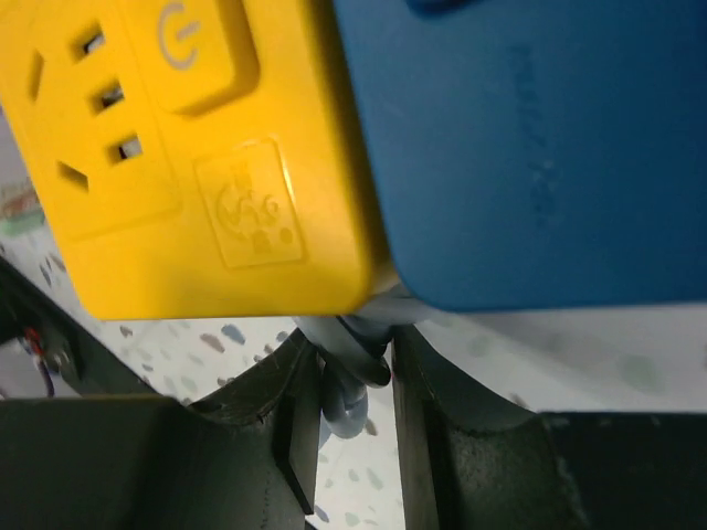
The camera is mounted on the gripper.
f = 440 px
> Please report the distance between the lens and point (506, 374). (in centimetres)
16 cm
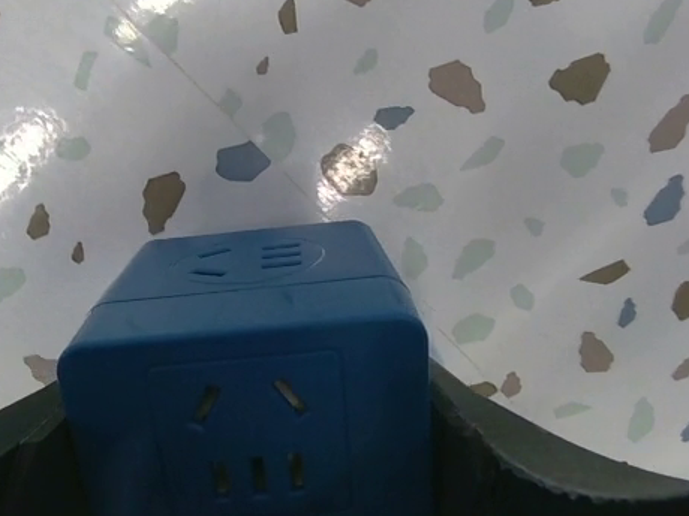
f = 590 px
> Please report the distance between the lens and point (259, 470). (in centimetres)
10 cm
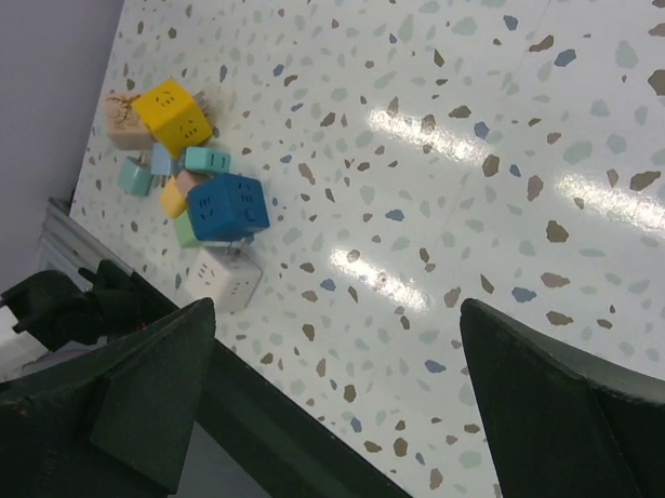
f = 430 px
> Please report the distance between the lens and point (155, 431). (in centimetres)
10 cm
